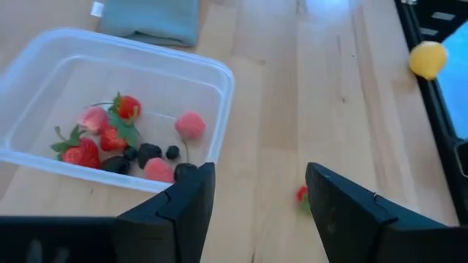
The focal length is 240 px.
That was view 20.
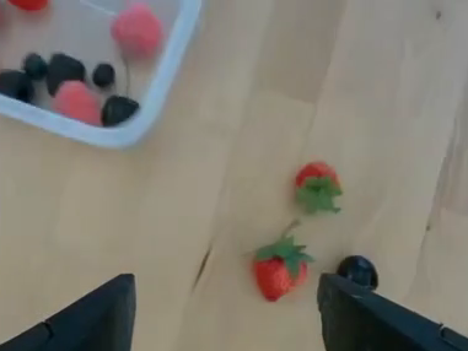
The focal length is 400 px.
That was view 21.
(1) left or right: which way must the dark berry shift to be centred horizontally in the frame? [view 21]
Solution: Left.
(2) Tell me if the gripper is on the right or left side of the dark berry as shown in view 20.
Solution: Right.
